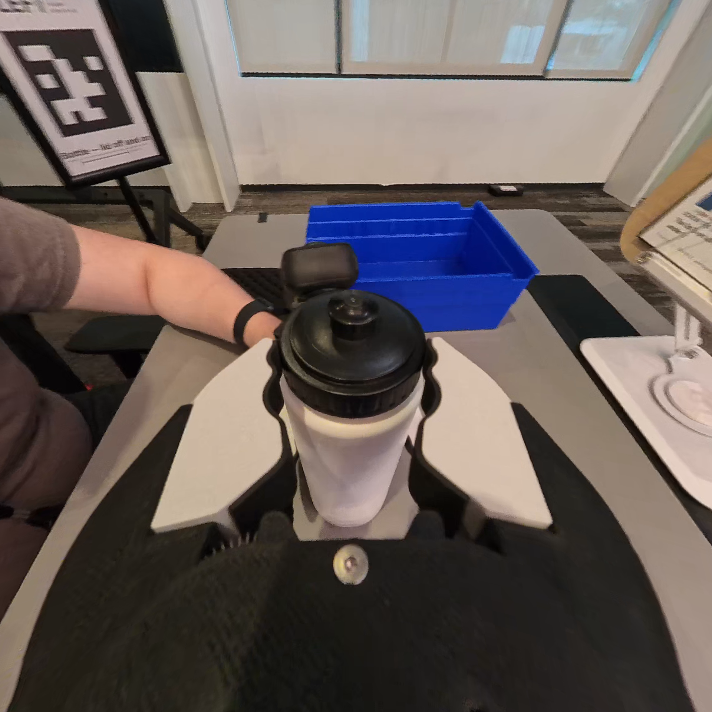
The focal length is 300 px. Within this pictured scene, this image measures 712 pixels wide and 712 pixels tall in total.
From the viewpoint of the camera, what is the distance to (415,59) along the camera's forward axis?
7.090 feet

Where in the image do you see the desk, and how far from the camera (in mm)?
(539, 346), 419 mm

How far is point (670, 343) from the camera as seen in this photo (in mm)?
416

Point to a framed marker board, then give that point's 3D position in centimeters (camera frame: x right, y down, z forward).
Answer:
(77,88), at (-56.8, -54.4, 60.9)

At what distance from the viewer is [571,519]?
61 mm

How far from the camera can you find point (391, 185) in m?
2.716

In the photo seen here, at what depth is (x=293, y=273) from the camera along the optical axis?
170mm

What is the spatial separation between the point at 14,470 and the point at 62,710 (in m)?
0.448

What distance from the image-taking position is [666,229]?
12.11 inches

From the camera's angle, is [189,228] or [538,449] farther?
[189,228]

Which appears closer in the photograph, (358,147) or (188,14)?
(188,14)

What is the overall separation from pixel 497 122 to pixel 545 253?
102.87 inches

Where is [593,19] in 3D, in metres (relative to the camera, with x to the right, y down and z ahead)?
(1.654, -2.340, 2.077)

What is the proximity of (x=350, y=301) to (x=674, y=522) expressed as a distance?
37.2 cm

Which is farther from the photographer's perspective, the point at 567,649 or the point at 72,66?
the point at 72,66

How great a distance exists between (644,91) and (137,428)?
12.579 ft

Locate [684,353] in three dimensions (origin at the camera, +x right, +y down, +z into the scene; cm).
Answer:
(42.0, -0.3, 38.2)

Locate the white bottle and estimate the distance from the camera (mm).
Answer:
(346,462), 152 mm

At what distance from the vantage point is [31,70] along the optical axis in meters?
0.555

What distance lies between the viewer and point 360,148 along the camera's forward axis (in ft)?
8.170

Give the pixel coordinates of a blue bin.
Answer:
[424,270]
